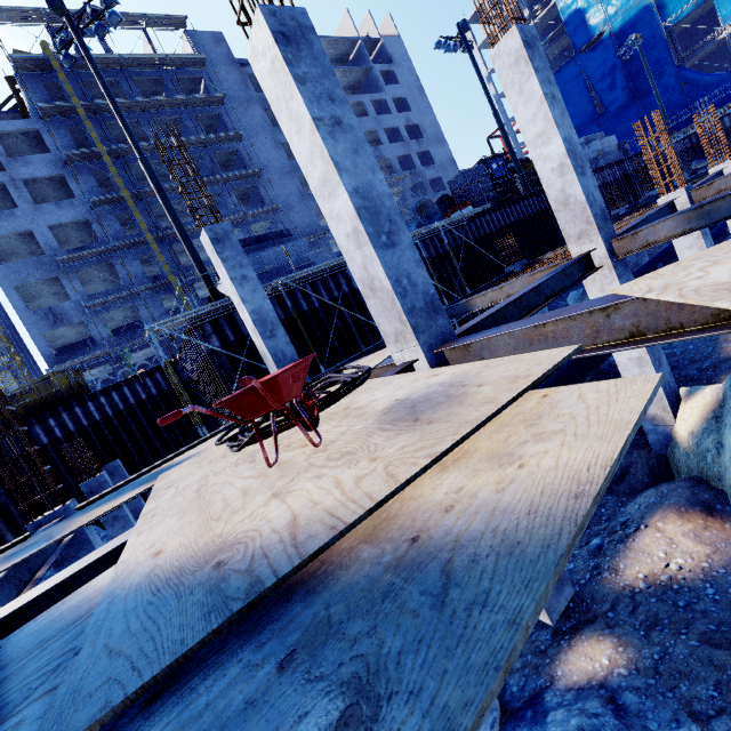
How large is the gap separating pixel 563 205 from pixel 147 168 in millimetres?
13076

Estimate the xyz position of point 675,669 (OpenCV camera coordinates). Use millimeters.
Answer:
(3289, 3229, 3877)

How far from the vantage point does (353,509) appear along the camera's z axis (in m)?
1.30

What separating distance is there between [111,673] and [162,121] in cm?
4786

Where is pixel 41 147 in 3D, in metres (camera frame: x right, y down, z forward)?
(-29.18, -19.61, 32.94)

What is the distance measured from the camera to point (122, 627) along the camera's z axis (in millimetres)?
1276

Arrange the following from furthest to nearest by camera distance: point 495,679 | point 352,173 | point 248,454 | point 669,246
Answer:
point 669,246
point 352,173
point 248,454
point 495,679

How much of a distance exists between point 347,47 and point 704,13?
41.8 m

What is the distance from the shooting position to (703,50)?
39938 mm

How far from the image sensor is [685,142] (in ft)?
125

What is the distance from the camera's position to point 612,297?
9.16ft

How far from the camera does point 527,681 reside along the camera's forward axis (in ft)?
15.5

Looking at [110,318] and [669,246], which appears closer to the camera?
[669,246]

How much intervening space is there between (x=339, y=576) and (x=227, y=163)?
49163mm

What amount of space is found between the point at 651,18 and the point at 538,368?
62.5 metres

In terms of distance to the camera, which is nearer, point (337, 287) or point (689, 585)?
point (689, 585)

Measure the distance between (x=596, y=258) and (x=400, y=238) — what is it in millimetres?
4839

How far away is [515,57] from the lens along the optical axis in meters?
6.58

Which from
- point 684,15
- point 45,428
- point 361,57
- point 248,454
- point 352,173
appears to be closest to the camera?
point 248,454

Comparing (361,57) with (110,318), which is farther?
(361,57)

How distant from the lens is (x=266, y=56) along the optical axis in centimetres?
409

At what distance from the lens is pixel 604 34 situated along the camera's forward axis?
43656mm

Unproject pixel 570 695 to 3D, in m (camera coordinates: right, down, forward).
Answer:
(2.33, 3.74, 4.15)
